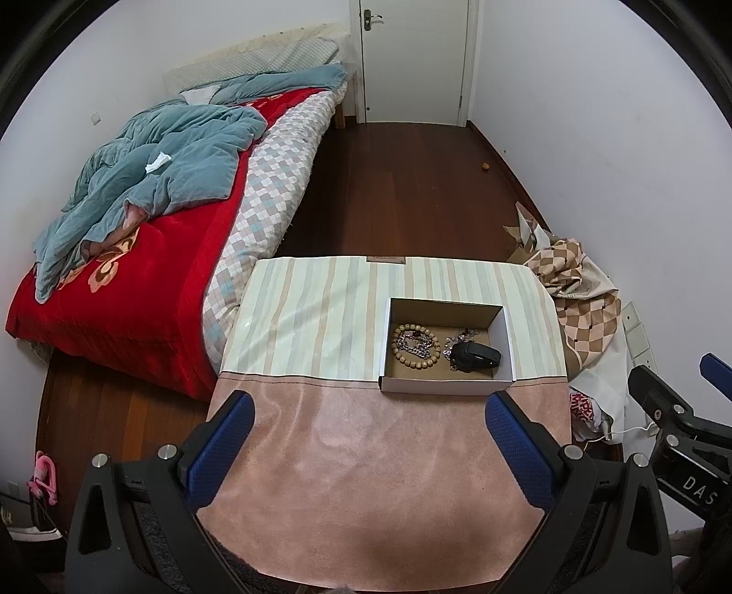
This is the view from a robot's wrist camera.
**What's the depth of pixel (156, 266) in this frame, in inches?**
~18.3 inches

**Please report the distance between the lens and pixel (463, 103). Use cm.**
~172.2 centimeters

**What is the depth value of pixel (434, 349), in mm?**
~421 millimeters

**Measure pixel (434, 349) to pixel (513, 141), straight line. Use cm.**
~156.8 centimeters

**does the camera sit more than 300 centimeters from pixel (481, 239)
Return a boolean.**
false

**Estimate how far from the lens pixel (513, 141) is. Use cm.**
~128.5 centimeters

